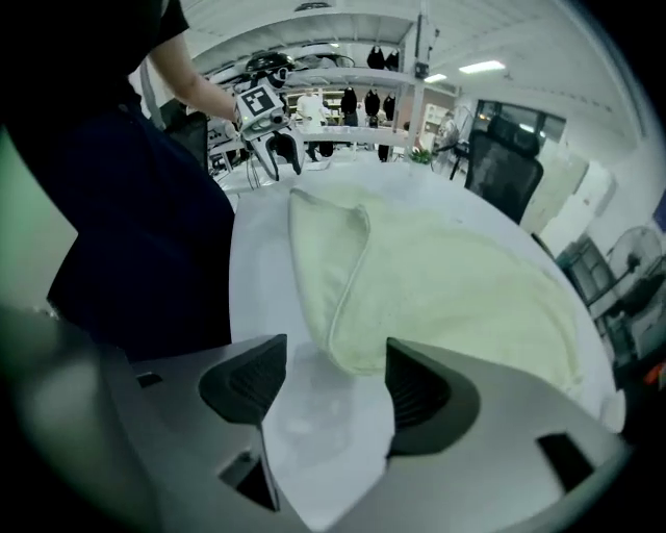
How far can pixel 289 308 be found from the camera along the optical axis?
0.555 ft

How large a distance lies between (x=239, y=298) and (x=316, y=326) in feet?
0.340

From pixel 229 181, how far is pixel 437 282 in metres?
2.066

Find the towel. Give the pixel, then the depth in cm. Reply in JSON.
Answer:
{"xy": [449, 281], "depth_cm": 18.9}

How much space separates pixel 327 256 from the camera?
21.7 centimetres

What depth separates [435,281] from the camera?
0.622 feet

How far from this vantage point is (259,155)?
0.257 metres

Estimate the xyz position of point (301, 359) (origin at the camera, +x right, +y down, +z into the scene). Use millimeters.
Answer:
(-33, 92, 136)

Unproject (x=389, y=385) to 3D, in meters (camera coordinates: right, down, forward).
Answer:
(0.031, 0.070, 0.074)

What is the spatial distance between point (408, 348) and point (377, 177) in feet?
1.458

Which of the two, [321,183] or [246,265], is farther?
[321,183]

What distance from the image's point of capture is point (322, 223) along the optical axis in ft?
0.853

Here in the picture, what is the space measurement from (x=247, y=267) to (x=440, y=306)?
0.261m

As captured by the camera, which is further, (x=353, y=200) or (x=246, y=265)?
(x=353, y=200)

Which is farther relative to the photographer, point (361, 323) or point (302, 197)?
point (302, 197)

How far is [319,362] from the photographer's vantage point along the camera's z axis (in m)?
0.134

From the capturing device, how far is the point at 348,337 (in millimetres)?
150

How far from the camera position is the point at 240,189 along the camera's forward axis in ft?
4.163
